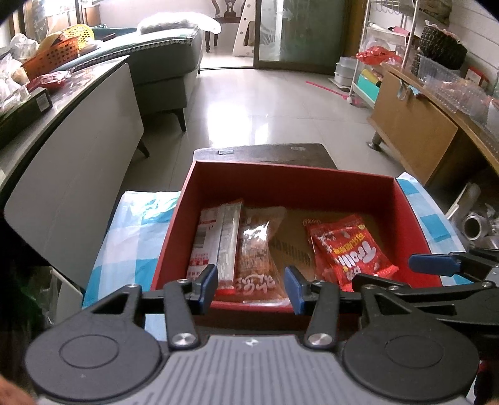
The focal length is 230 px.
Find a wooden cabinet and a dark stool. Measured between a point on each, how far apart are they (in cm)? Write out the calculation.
Wooden cabinet: pixel (412, 125), depth: about 58.5 cm
Dark stool: pixel (265, 153), depth: about 44.6 cm
Gap across the image: about 53.0 cm
Depth gap = 58.5 - 44.6 = 13.9 cm
Total distance = sqrt(gap across the image^2 + depth gap^2) = sqrt(53.0^2 + 13.9^2) = 54.8 cm
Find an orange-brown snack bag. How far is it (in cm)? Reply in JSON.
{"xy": [256, 249], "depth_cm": 25.2}
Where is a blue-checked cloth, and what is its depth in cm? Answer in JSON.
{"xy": [131, 231], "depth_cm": 29.5}
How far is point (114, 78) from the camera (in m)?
0.460
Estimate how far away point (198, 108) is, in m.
1.082
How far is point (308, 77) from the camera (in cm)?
147.4
